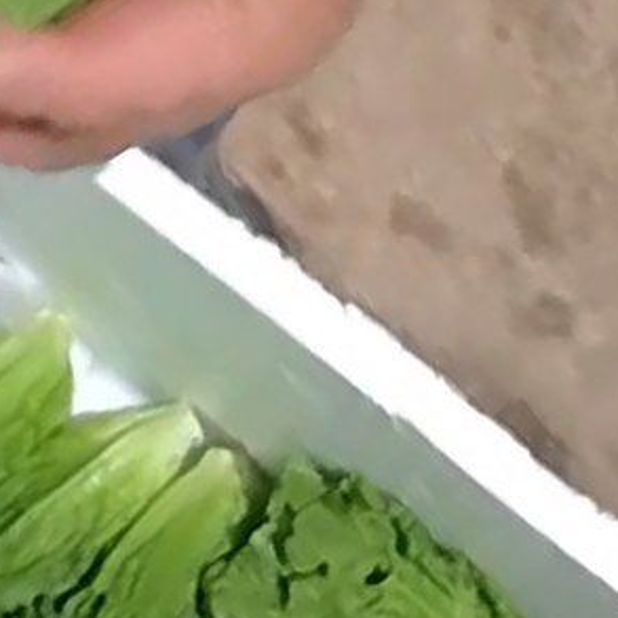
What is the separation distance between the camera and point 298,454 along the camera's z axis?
73.9 centimetres

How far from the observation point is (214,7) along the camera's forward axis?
38.3 cm

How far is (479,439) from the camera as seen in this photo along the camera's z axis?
1.973ft

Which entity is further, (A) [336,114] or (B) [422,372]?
(A) [336,114]

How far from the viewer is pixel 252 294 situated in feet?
2.019

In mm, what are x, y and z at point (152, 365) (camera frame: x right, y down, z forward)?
(-97, 35, 813)

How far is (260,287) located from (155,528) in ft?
0.737

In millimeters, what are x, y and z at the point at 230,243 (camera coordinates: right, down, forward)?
(-37, -31, 624)

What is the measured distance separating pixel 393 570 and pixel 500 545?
0.088 meters

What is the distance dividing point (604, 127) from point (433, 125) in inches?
5.19

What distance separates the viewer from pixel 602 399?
3.019ft

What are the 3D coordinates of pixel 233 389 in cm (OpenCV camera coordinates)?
(-4.3, 4.6, 74.9)

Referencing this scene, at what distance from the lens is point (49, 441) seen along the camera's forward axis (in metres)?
0.795

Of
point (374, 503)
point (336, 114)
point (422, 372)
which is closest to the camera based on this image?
point (422, 372)

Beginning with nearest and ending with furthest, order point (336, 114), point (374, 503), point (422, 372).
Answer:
point (422, 372), point (374, 503), point (336, 114)

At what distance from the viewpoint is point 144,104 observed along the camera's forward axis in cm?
37.6

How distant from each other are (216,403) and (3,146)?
0.408 meters

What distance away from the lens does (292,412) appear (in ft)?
2.305

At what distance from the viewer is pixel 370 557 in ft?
2.320

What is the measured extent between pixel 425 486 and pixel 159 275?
178 millimetres

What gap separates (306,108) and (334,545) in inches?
15.57

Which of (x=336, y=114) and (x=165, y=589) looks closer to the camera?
(x=165, y=589)
